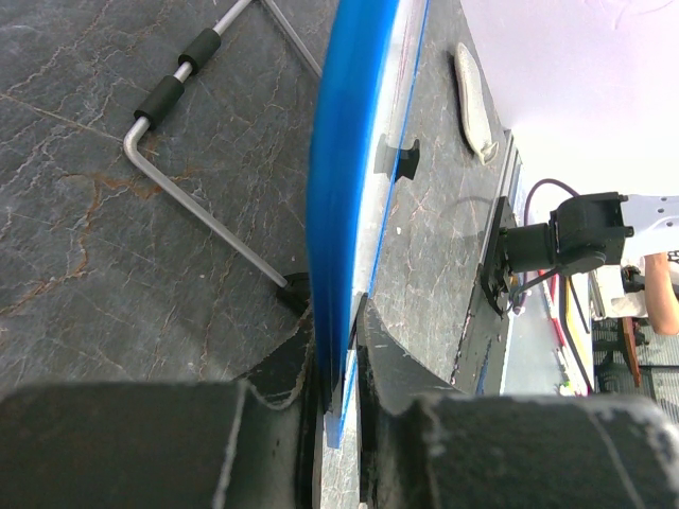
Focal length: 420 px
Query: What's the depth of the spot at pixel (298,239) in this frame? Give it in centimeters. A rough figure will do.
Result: 25 centimeters
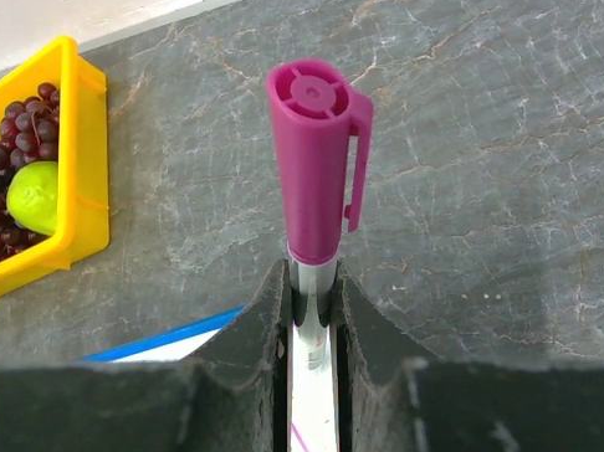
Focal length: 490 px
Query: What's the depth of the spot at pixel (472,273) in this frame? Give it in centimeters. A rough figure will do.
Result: 31 centimeters
